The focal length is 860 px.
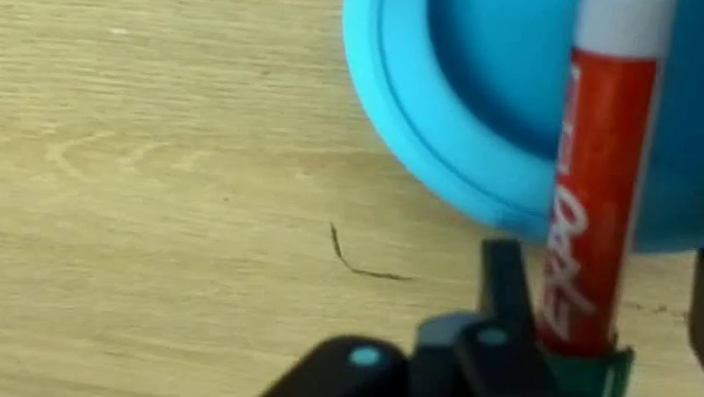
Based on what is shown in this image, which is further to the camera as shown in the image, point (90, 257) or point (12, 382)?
point (12, 382)

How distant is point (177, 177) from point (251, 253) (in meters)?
0.041

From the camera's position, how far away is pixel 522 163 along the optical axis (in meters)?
0.184

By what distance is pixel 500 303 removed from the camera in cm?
13.8

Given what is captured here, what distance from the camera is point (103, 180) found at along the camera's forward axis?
0.322 metres

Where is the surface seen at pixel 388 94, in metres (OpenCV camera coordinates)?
(0.007, -0.020, 0.165)

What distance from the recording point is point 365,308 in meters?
0.337

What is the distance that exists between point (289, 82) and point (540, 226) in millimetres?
110

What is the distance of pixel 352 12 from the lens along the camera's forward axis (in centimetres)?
15.4

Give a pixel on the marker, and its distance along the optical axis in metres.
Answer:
[602,172], 0.152 metres

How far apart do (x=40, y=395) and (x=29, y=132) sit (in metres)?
0.201

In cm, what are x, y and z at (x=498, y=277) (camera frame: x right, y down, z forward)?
(2.5, 1.4, 14.7)

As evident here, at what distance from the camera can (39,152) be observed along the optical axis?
32.1 centimetres

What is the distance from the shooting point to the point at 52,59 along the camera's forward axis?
28.6cm

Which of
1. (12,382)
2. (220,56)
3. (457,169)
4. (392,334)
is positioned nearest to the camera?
(457,169)

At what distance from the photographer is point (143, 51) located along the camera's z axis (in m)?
0.273

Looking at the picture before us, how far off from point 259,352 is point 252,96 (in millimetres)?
145

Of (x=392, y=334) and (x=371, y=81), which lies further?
(x=392, y=334)
